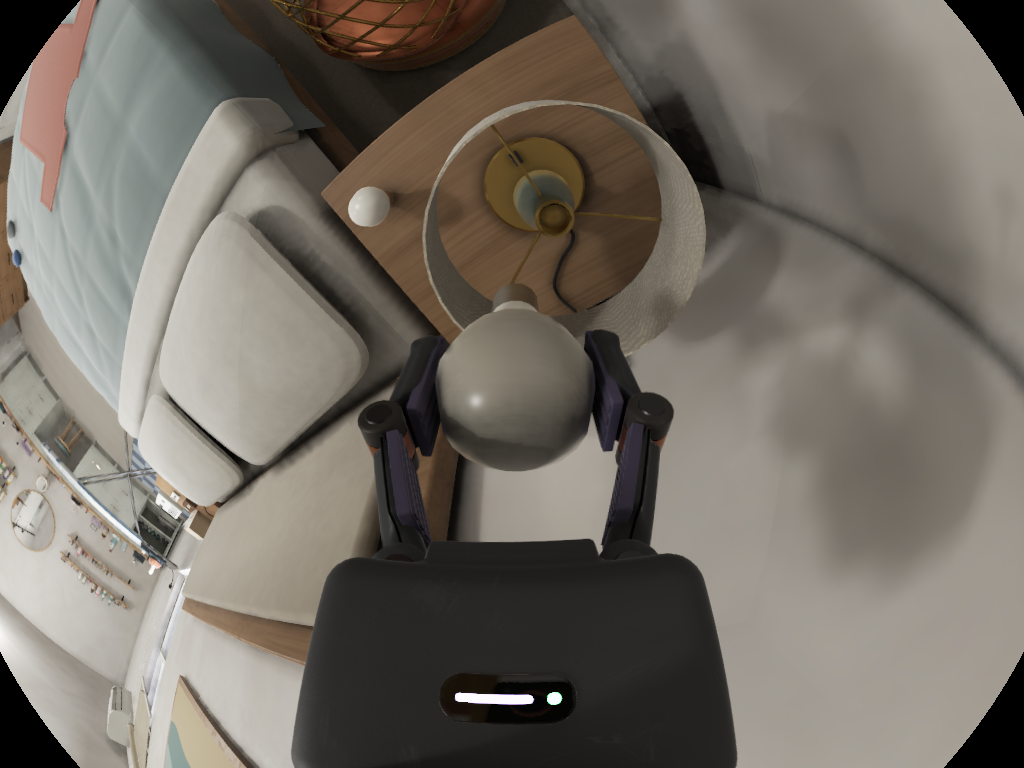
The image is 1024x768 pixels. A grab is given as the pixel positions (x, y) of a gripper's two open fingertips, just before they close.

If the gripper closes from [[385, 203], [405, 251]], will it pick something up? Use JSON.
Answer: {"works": false, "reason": "finger_hits_object"}

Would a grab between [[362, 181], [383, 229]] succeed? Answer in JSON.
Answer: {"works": true}

